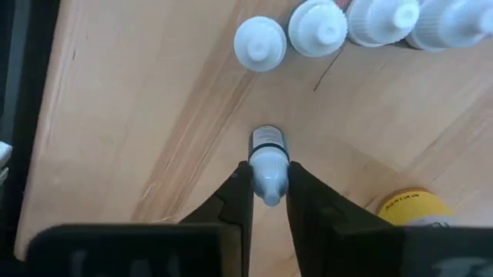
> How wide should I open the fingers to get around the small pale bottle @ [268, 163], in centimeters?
1.6 centimeters
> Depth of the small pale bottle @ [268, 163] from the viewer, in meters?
0.100 meters
